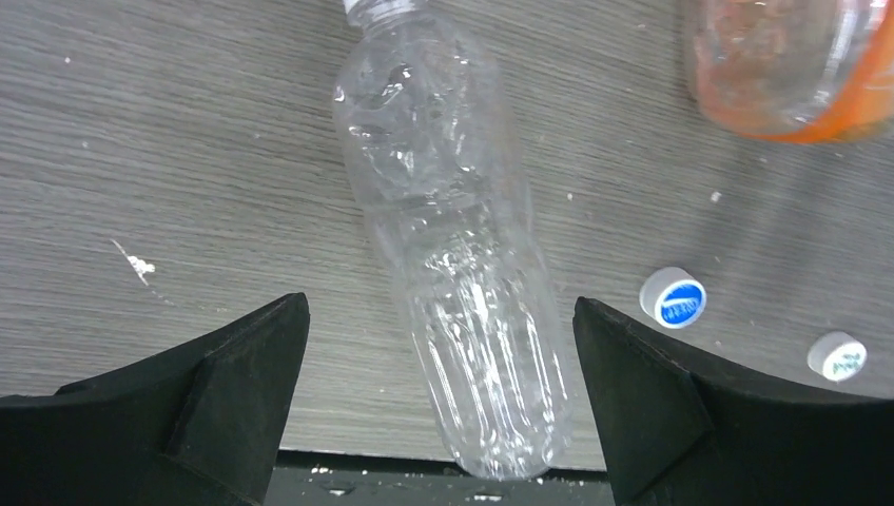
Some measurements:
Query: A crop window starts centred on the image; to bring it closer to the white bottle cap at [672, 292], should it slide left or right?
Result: right
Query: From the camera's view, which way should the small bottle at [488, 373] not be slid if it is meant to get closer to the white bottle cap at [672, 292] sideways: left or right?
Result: left
